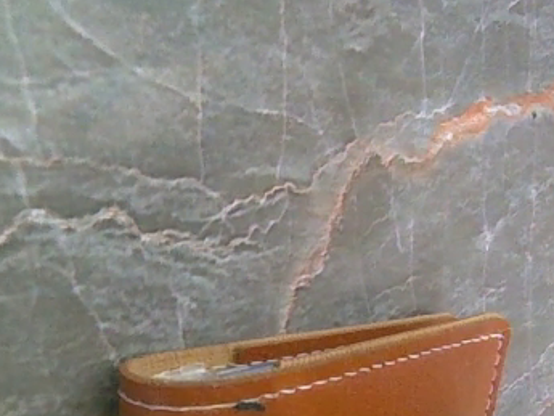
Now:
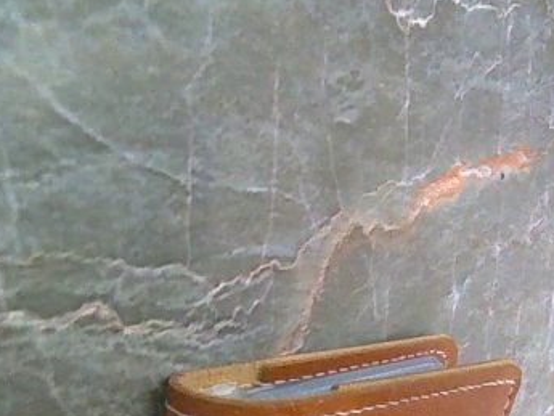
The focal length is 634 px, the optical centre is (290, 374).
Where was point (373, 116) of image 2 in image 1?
[386, 45]
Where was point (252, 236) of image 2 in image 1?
[265, 157]
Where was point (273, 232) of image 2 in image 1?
[286, 154]
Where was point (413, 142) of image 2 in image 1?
[431, 74]
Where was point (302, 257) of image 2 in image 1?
[318, 182]
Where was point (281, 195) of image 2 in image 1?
[293, 118]
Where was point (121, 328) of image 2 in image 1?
[138, 235]
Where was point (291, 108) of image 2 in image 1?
[299, 33]
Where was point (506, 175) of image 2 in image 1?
[539, 115]
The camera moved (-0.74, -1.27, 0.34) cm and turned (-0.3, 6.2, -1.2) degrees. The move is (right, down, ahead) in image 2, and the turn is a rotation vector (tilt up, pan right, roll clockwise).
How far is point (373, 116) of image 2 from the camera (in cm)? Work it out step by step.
Match in image 1: (386, 45)
Lens distortion: small
Without the rotation = (386, 45) rotated by (0.3, -6.2, 1.2) degrees = (324, 46)
Disparity in y = 46 - 116 = -70 px
Pixels from centre = 46 - 374 = -328 px
Depth = (focal length * move down - pixels from centre * move ahead) / disparity = (634 * (-1.27) - (-328) * 0.34) / (-70) = (-805.18 - (-111.52)) / (-70) = -693.66 / (-70) = 9.9 cm
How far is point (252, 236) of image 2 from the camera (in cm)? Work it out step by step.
Match in image 1: (265, 157)
Lens distortion: small
Without the rotation = (265, 157) rotated by (0.3, -6.2, 1.2) degrees = (200, 150)
Disparity in y = 150 - 236 = -86 px
Pixels from centre = 150 - 374 = -224 px
Depth = (focal length * move down - pixels from centre * move ahead) / disparity = (634 * (-1.27) - (-224) * 0.34) / (-86) = (-805.18 - (-76.16)) / (-86) = -729.02 / (-86) = 8.5 cm
